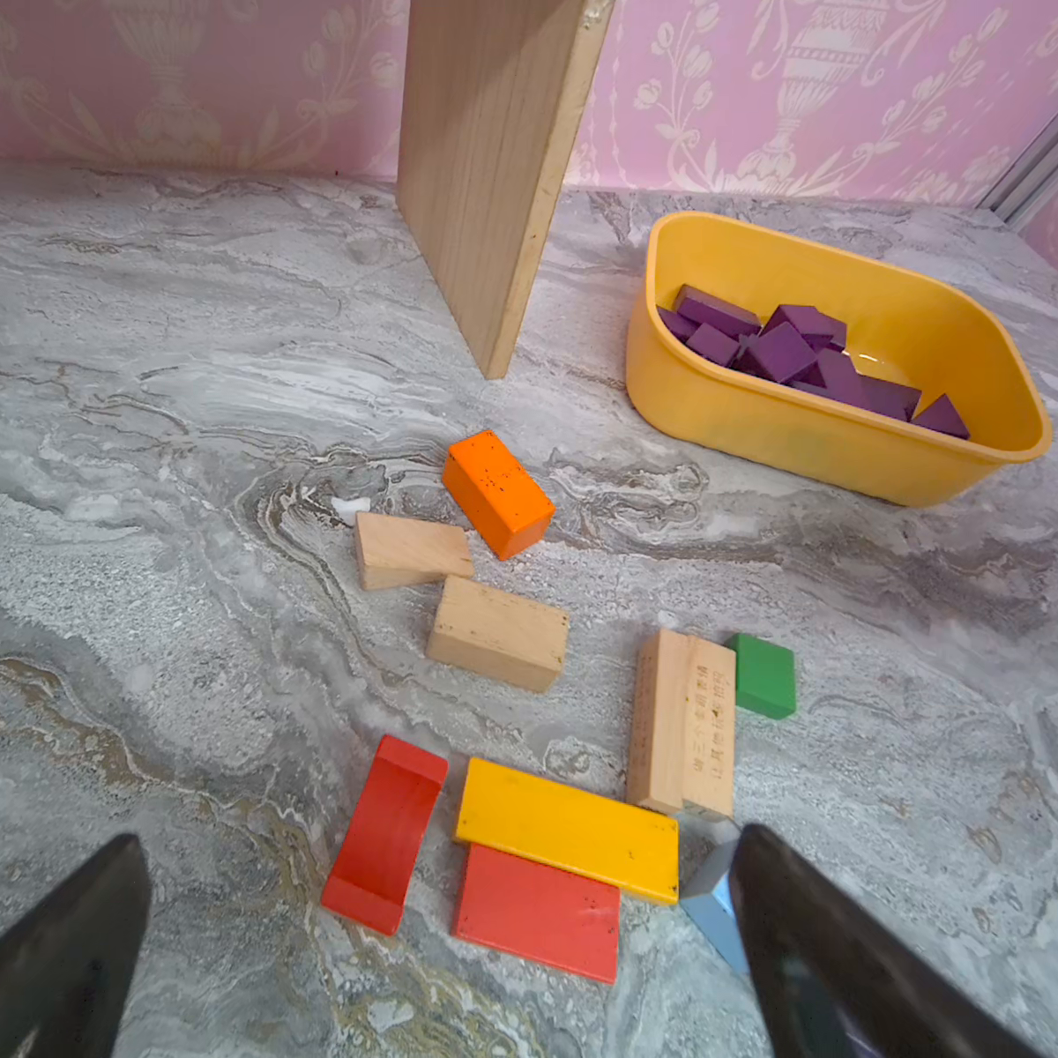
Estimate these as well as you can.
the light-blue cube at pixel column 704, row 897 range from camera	22.8 cm.
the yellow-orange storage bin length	24.9 cm.
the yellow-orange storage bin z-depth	43.1 cm.
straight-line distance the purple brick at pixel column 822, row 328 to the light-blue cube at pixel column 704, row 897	34.2 cm.
